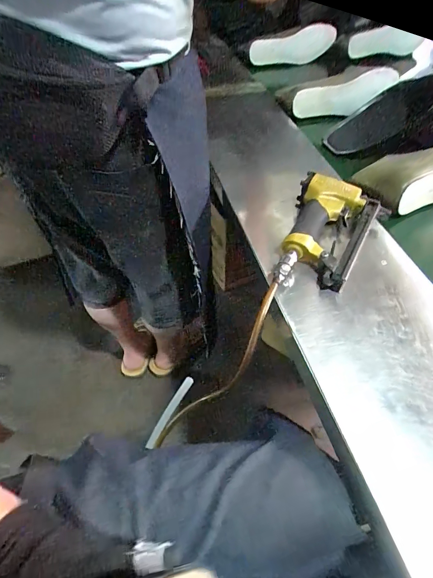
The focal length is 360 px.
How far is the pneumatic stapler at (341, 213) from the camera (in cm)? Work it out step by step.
Endpoints: (321, 173), (284, 286)
Actual span ≈ 17.8 cm
Span in the image = √((321 − 284)² + (286 − 173)²) = 119 px
Depth = focal length × actual span ÷ span in the image = 360 × 17.8 ÷ 119 = 53.8 cm
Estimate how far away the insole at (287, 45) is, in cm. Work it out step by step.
Endpoints: (249, 60), (336, 36)
Actual span ≈ 28.2 cm
Span in the image = √((336 − 249)² + (60 − 36)²) = 90 px
Depth = focal length × actual span ÷ span in the image = 360 × 28.2 ÷ 90 = 112.8 cm
